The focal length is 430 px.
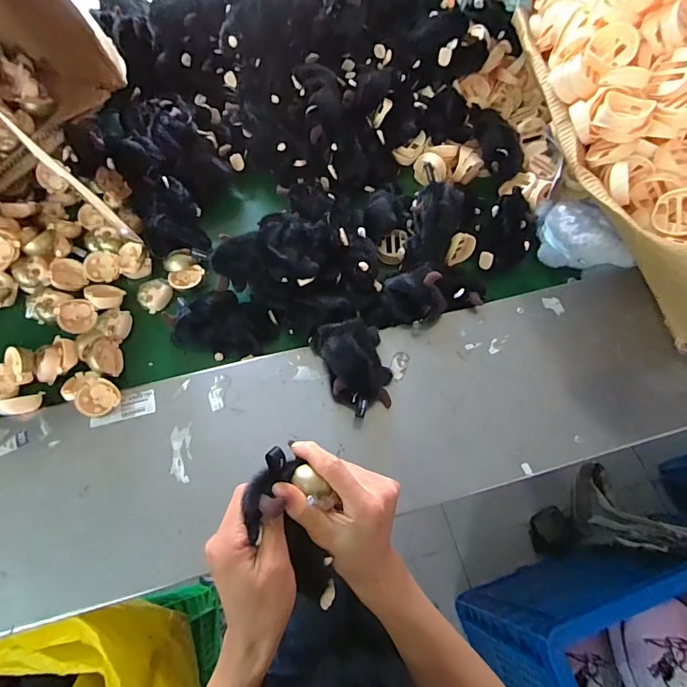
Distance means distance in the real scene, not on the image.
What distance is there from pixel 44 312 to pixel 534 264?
2.373 ft

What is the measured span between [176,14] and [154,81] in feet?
0.360

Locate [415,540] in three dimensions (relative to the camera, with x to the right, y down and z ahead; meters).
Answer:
(0.191, 0.524, 1.141)

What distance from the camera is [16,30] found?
0.722m

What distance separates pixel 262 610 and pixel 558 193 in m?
0.773

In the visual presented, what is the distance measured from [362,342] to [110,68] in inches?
23.50

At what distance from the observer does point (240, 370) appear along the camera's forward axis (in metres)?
0.571

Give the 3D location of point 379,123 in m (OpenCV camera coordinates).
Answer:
(0.060, -0.372, 0.725)

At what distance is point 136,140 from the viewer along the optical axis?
0.643 m

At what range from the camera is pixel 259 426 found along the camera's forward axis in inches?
21.28

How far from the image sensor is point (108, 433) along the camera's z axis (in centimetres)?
53.0

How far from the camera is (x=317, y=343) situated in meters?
0.570

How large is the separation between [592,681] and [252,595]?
2.435ft

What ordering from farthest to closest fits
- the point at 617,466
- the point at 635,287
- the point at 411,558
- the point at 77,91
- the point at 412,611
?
the point at 617,466, the point at 411,558, the point at 77,91, the point at 635,287, the point at 412,611

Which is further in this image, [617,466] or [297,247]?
[617,466]

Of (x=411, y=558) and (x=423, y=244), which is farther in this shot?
(x=411, y=558)

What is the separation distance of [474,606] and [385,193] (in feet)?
3.005

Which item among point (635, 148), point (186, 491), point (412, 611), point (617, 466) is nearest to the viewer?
point (412, 611)

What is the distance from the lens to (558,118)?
0.601 meters

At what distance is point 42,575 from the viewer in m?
0.463

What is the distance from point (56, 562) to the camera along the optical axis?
46.9 cm

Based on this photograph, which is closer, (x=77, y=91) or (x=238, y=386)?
(x=238, y=386)

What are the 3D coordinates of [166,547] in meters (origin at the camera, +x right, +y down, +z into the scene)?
(-0.199, 0.229, 0.482)
